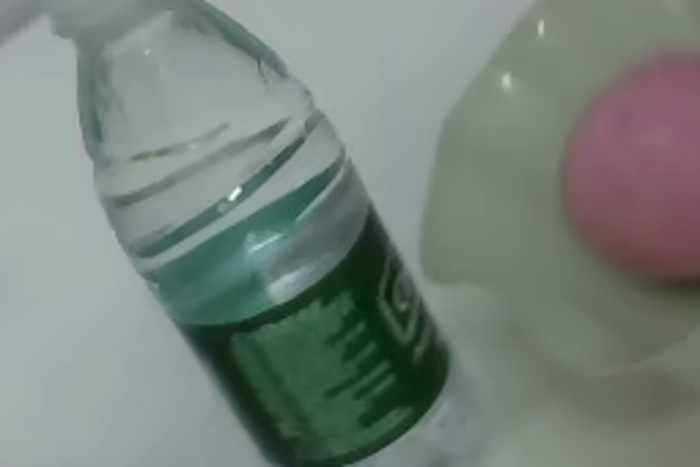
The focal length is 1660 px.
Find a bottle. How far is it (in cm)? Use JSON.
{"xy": [242, 218], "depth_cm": 37.9}
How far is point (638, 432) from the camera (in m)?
0.424
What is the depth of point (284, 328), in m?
0.394
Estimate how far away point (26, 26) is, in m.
0.847
